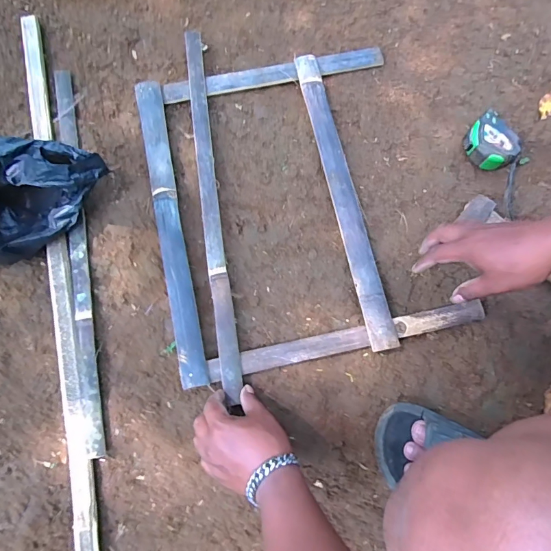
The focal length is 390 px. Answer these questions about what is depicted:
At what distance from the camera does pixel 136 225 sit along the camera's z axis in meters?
0.586

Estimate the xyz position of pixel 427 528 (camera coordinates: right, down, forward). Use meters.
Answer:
(0.069, 0.114, 0.176)

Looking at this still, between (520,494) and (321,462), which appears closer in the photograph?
(520,494)

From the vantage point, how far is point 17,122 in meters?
0.619

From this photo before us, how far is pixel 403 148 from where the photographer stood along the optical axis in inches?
24.42

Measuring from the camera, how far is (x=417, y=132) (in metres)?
0.627

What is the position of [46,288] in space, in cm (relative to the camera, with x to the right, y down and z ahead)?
(-33.1, 1.9, 56.6)

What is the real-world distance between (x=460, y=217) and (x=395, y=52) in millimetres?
315

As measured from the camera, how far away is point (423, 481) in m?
0.198

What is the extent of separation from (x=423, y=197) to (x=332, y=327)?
0.244m

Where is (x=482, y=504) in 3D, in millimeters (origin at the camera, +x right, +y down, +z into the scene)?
(86, 96, 163)

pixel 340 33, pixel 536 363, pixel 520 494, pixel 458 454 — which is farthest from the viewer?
pixel 340 33

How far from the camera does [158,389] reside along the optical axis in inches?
21.33

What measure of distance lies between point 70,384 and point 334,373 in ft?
1.179

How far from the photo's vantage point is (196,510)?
509 mm

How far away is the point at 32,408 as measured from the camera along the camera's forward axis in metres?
0.535

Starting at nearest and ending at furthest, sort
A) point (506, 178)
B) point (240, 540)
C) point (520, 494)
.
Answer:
point (520, 494)
point (240, 540)
point (506, 178)

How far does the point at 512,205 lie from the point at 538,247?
23.7 centimetres

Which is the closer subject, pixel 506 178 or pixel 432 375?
pixel 432 375

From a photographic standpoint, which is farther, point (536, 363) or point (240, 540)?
point (536, 363)

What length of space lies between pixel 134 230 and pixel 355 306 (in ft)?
1.130

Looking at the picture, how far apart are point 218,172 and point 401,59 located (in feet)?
1.210

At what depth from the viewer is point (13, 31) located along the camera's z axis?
2.136ft
